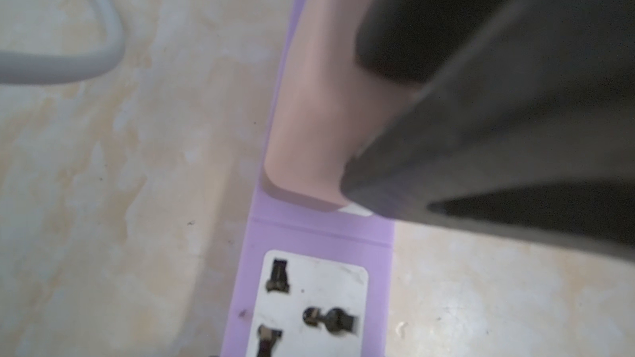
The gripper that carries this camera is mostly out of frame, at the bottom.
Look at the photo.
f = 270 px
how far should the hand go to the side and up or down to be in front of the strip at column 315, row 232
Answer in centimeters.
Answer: Right by 0.9 cm, up by 4.6 cm
